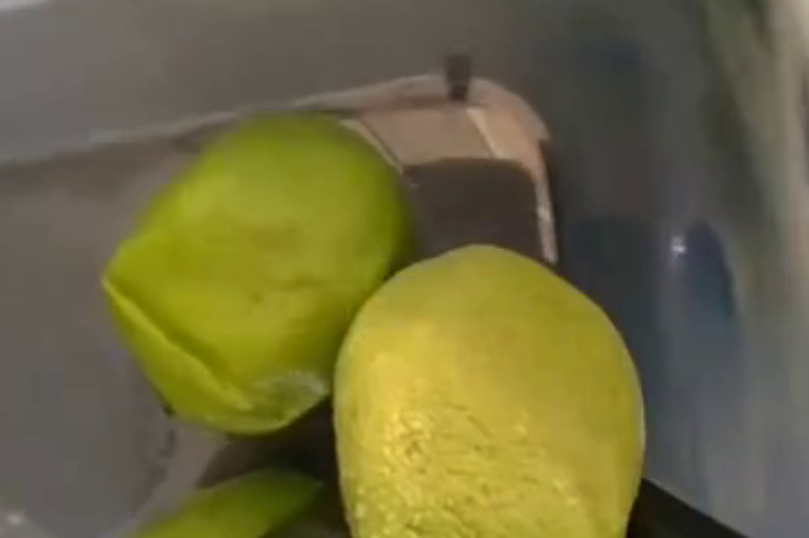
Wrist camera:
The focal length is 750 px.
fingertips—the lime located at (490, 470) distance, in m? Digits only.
0.026
